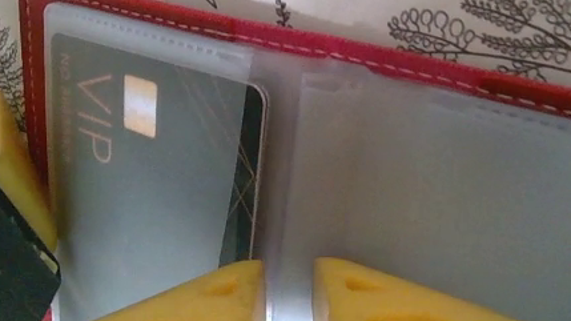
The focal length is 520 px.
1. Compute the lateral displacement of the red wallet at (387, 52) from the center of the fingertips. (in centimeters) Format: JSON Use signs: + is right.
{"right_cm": 1.6}
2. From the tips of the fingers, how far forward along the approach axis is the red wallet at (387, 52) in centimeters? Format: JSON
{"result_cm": 0.9}
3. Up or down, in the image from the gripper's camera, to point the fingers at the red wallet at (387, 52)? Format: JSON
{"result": "up"}
